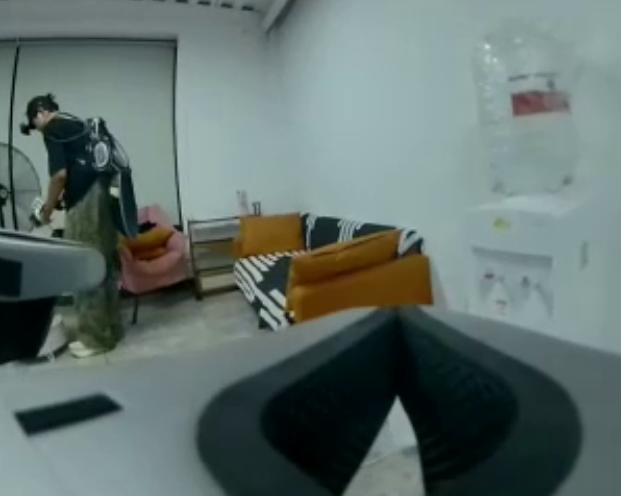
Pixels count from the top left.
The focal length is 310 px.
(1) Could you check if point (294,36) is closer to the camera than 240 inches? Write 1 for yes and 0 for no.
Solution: 1
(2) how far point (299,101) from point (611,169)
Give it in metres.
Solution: They're about 2.550 metres apart.
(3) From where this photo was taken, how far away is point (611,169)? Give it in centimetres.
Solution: Roughly 62.2 centimetres.
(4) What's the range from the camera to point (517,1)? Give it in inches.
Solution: Roughly 27.4 inches from the viewpoint.
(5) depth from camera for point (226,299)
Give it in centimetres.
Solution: 292.7 centimetres from the camera.
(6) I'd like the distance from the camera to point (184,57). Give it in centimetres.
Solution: Roughly 284.6 centimetres.
